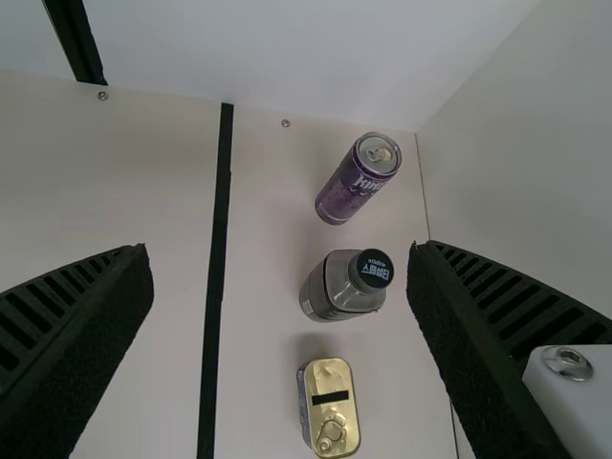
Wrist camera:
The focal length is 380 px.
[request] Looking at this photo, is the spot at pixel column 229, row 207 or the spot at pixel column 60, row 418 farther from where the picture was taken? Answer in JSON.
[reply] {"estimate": "spot at pixel column 229, row 207"}
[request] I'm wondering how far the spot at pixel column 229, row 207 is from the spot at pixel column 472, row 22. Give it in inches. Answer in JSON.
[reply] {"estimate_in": 14.6}
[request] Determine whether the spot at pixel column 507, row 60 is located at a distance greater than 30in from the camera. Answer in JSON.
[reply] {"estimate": false}
